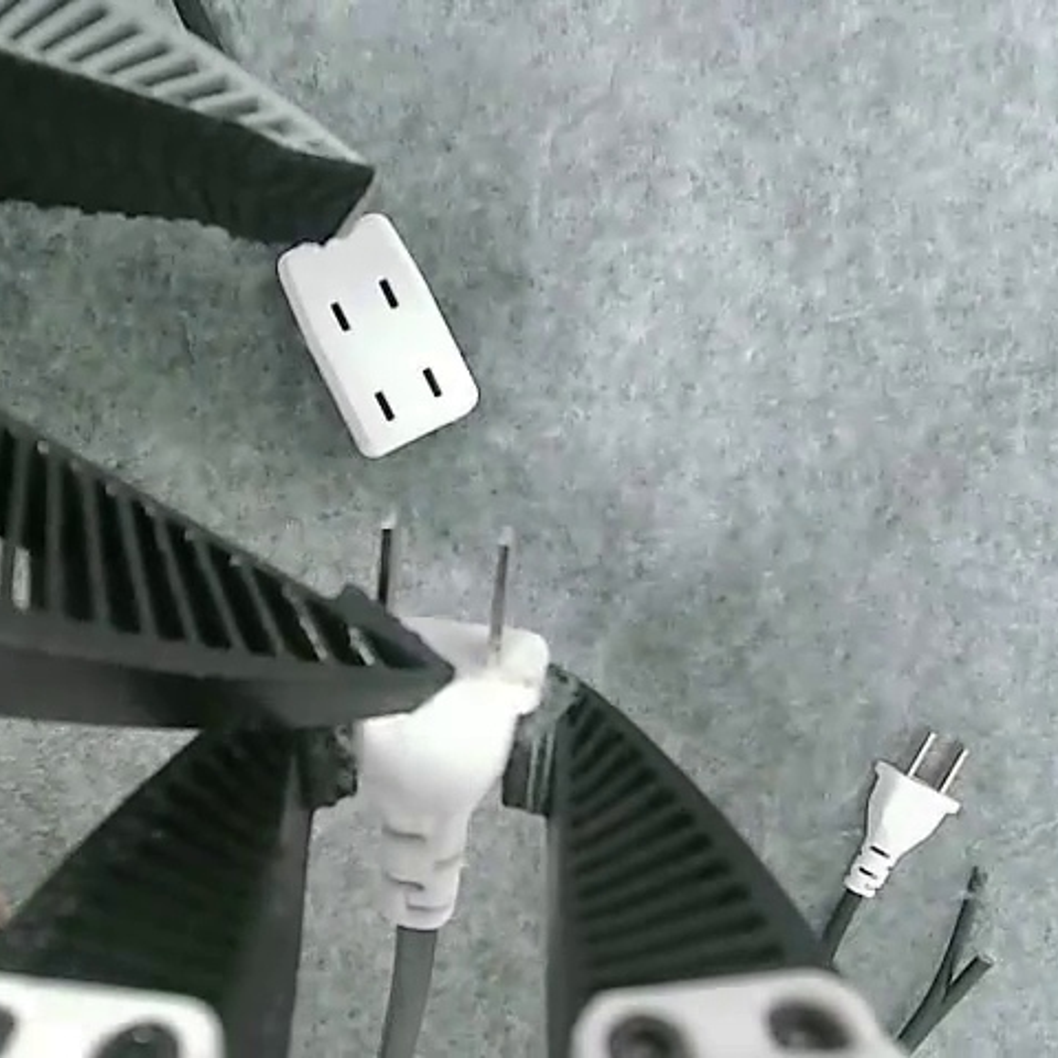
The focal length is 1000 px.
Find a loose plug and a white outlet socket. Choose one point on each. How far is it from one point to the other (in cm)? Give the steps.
Loose plug: at (911, 814), depth ≈ 29.9 cm
White outlet socket: at (378, 331), depth ≈ 23.1 cm
Difference across the image ≈ 20.2 cm
Depth difference = 29.9 − 23.1 = 6.8 cm
Total distance = √(difference across the image² + depth difference²) = √(20.2² + 6.8²) = 21.3 cm
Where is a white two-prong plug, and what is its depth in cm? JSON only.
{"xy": [428, 772], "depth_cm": 12.2}
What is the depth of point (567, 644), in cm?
27.4
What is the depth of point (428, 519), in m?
0.26
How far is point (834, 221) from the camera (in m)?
0.28
